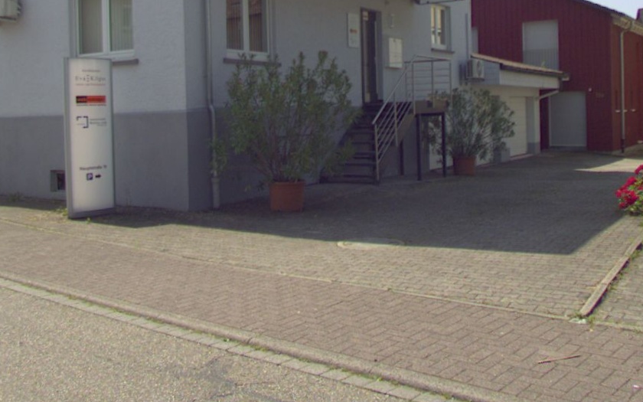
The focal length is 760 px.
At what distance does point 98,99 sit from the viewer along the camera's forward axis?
11102 mm

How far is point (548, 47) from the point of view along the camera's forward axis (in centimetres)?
3051

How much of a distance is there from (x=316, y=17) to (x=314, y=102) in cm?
459

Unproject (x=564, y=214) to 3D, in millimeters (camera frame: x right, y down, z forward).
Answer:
(3533, 172, 11417)

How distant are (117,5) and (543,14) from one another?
22.0 metres

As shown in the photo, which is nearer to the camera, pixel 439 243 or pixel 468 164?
pixel 439 243

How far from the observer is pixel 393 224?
1064 cm

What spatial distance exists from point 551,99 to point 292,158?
18691mm

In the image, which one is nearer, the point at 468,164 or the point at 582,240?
the point at 582,240

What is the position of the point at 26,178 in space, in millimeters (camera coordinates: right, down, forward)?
(-5153, -382, 13144)

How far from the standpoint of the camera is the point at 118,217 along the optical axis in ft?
38.3

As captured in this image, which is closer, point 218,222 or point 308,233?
point 308,233

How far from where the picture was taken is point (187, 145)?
11252 mm

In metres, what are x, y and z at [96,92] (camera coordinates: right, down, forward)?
(-3.33, -1.56, 11.06)

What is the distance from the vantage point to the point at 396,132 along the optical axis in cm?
1540

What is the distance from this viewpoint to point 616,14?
93.8 feet

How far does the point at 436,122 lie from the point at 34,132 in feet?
33.2

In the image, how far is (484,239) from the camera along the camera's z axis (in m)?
9.38

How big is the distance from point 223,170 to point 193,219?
1042mm

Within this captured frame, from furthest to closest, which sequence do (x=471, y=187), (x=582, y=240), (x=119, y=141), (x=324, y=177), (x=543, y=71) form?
(x=543, y=71) > (x=471, y=187) > (x=119, y=141) > (x=324, y=177) > (x=582, y=240)

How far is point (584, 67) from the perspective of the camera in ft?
97.5

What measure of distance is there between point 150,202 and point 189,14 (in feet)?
9.39

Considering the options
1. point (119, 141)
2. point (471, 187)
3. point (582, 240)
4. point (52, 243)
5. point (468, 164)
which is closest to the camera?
point (582, 240)
